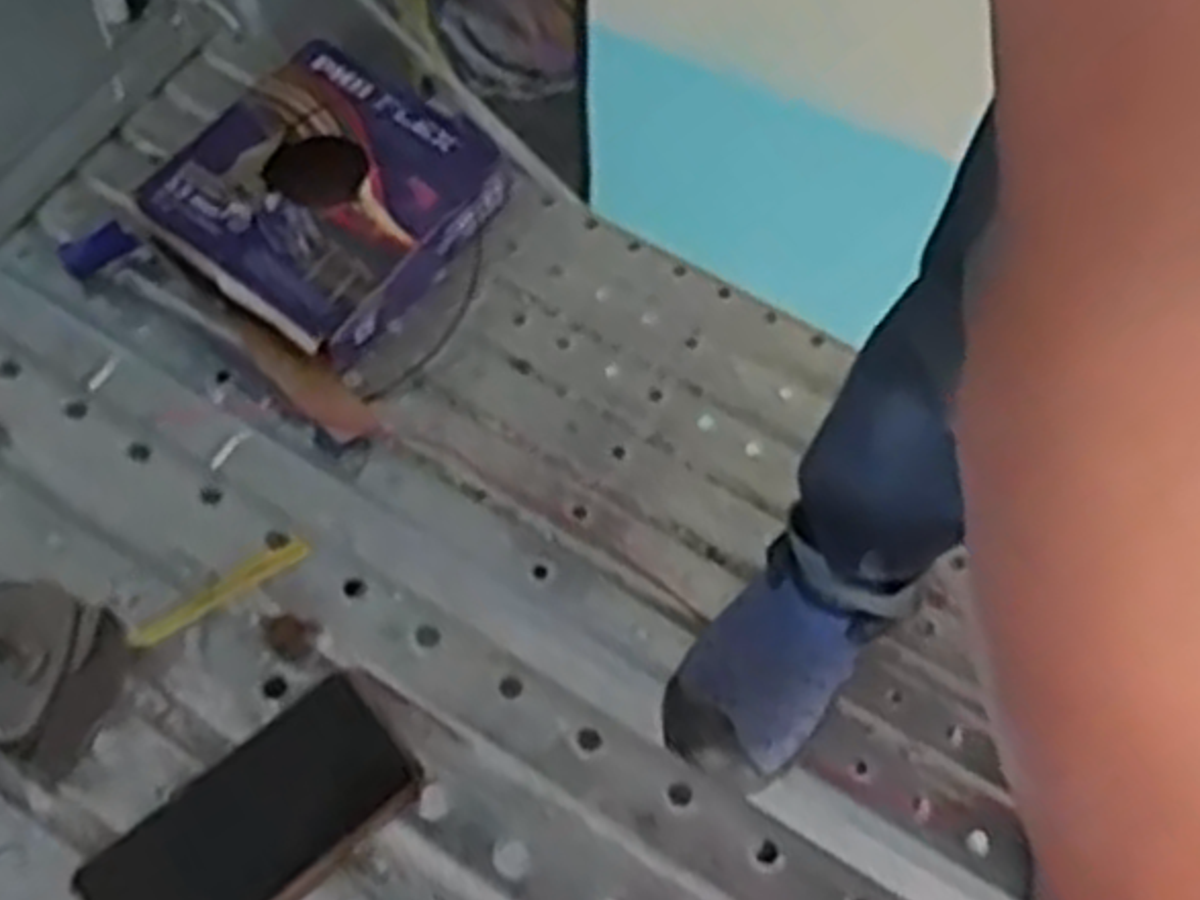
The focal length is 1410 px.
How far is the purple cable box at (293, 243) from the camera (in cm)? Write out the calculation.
Edges: (225, 298), (426, 98)
Actual size: about 28.0 cm
Size in pixels = sqrt((426 - 225)^2 + (298 - 98)^2) = 284 px
Depth = focal length * actual size / size in pixels = 1410 * 28.0 / 284 = 139.0 cm
